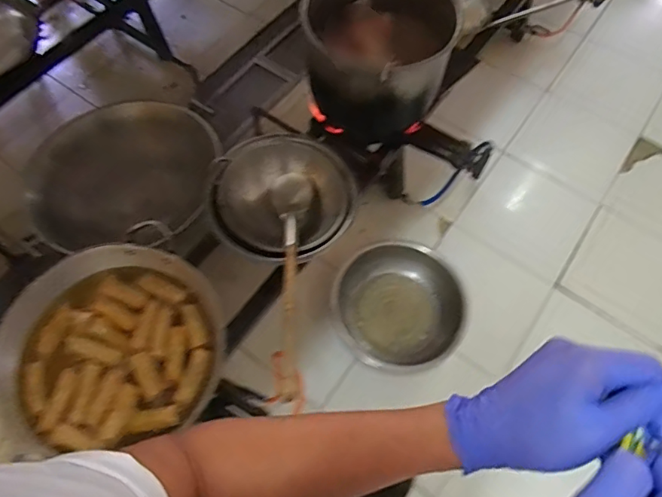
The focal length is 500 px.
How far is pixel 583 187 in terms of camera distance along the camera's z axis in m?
1.777

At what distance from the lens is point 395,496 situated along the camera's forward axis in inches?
53.93

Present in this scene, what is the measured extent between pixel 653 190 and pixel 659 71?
0.582 metres

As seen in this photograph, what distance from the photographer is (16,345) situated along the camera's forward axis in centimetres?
101.1

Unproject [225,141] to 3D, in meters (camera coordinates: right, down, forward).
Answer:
(-0.400, -0.407, 1.881)

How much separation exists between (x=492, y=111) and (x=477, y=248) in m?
0.550

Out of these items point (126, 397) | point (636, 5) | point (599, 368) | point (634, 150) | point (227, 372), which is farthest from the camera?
point (636, 5)

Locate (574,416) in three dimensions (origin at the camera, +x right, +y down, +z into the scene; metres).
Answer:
(0.163, 0.112, 0.347)

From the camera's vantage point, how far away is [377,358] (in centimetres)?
155.3

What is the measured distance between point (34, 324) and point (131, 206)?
2.018 feet

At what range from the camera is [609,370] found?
0.356 meters

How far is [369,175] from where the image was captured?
1551 mm

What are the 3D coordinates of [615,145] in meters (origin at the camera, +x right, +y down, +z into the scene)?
(1.029, -0.374, 1.837)

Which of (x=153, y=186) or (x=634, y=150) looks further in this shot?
(x=634, y=150)

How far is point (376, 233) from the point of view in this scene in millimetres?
1726

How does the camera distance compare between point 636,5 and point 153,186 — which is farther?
point 636,5

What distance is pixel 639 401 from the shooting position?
0.344 meters

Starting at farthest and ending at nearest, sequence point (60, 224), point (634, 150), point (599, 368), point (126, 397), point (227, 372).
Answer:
point (634, 150) → point (60, 224) → point (227, 372) → point (126, 397) → point (599, 368)

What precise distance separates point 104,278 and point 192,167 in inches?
29.98

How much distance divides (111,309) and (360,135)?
2.619 ft

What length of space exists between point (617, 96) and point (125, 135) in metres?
1.805

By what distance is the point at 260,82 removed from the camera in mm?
1898

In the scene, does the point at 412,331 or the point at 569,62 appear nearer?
the point at 412,331
